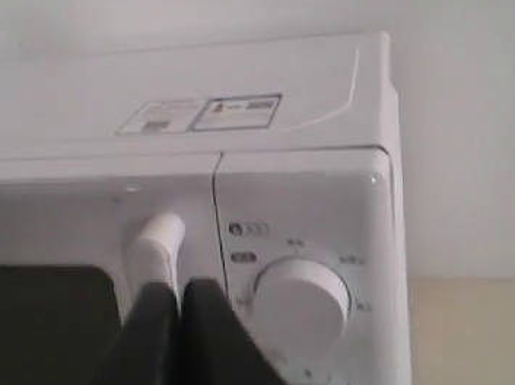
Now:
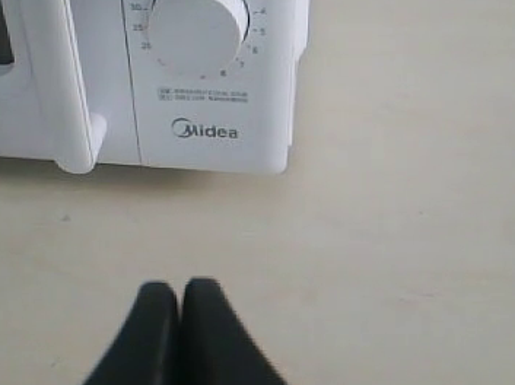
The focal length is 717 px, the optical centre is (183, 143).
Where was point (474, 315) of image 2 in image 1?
out of view
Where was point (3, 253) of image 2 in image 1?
out of view
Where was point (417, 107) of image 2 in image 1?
out of view
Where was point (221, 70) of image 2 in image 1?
out of view
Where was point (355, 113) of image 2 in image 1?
out of view
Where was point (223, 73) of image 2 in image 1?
out of view
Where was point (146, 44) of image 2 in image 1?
out of view
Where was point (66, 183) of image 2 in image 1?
out of view
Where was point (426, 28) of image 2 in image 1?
out of view
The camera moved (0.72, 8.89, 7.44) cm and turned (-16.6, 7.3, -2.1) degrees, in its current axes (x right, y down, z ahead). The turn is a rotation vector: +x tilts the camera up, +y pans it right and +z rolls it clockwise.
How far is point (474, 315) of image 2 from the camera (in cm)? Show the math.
Same point in image 1: out of view, so can't triangulate
Depth by eye ≈ 31.5 cm
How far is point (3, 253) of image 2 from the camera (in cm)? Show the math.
Same point in image 1: out of view, so can't triangulate
Depth by eye ≈ 37.4 cm
